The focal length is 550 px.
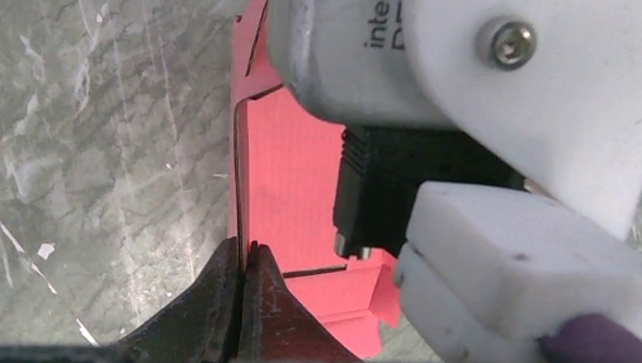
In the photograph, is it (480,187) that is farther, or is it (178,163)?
(178,163)

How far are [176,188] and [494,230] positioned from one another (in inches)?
8.31

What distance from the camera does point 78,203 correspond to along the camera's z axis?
0.778ft

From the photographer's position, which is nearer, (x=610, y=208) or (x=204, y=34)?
(x=610, y=208)

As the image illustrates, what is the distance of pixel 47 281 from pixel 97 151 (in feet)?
0.22

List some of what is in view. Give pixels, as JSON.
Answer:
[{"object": "paper box", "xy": [292, 173]}]

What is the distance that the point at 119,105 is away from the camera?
0.23 m

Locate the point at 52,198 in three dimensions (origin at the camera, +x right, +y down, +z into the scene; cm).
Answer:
(-11.9, 0.8, 23.3)

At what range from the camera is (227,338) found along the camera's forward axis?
0.271 feet

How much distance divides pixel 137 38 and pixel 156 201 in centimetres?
7.3

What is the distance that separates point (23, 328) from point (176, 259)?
7.8 cm

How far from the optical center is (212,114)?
24.6 centimetres

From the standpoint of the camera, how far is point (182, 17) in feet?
0.76

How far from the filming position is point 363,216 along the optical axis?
2.65 inches

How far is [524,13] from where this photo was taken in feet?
0.18

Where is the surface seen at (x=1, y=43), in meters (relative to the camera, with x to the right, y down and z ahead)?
(-0.130, -0.056, 0.211)

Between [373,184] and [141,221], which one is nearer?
[373,184]

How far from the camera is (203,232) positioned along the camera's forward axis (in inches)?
10.21
